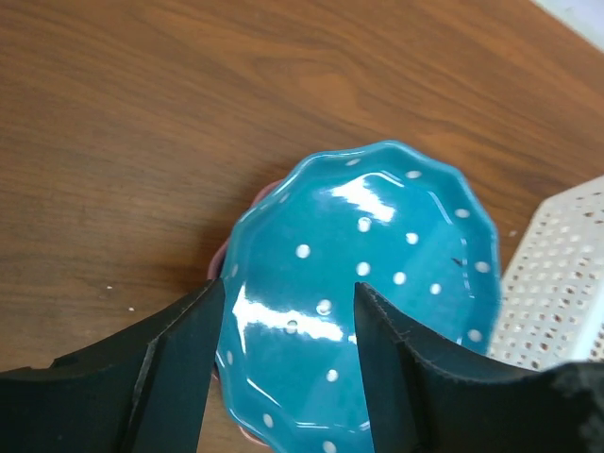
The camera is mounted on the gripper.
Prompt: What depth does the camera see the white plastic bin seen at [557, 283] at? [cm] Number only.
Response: 22.8

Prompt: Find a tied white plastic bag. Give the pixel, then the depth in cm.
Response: not in frame

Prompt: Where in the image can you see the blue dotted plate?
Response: [368, 264]

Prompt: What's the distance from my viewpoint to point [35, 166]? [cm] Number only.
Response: 19.0

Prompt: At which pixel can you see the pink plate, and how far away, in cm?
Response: [219, 260], 18.8cm

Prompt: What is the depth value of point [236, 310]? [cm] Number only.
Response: 19.5

